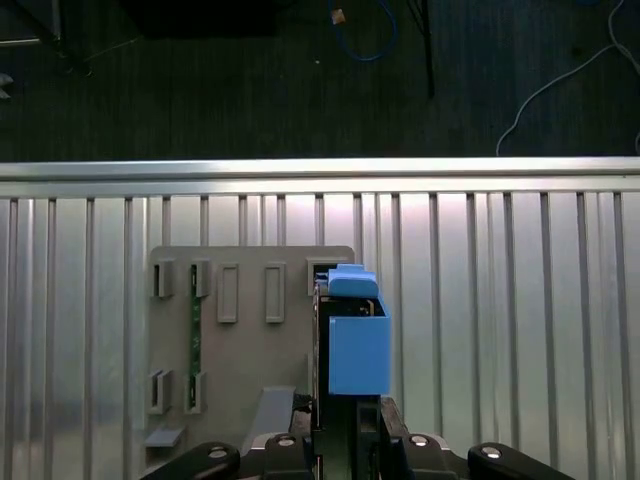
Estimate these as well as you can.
Depth-wise, the point at (x=428, y=329) or the point at (x=70, y=29): which comes first? the point at (x=428, y=329)
What depth does the camera see the point at (x=398, y=213) at? Report lengths in millimeters. 417 mm
Which sits closer to the camera, the point at (x=278, y=457) or the point at (x=593, y=36), in this frame? the point at (x=278, y=457)
The point at (x=587, y=201) — depth? Report lengths in millimeters. 419 mm
Camera distance of the point at (x=266, y=216)? Report lengths in millimeters. 411 mm
In three-dimensional space, how far apart are the point at (x=587, y=201) and the point at (x=593, y=36)? Report lengths in millimeters. 1245 mm
